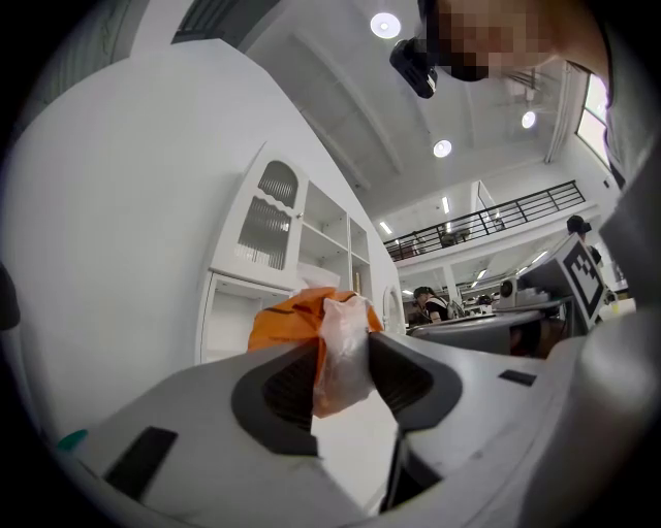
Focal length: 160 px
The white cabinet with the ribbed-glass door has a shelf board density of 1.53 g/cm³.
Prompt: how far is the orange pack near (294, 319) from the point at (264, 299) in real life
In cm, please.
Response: 62

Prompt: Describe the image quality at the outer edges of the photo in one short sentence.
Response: The wide-angle view is strongly distorted and fades to black at the corners.

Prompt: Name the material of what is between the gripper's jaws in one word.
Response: Plastic

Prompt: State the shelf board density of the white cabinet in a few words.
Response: 1.53 g/cm³

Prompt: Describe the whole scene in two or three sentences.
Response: A wrist or gripper camera looks out over a pair of dark jaws with an orange and translucent plastic item between them, in front of a white cabinet with shelves and a ribbed-glass door. Behind it is a bright, high-ceilinged indoor space with round ceiling lights and an upper level with a dark railing. A person with a blurred face leans in at the top right, and another person is in the background.

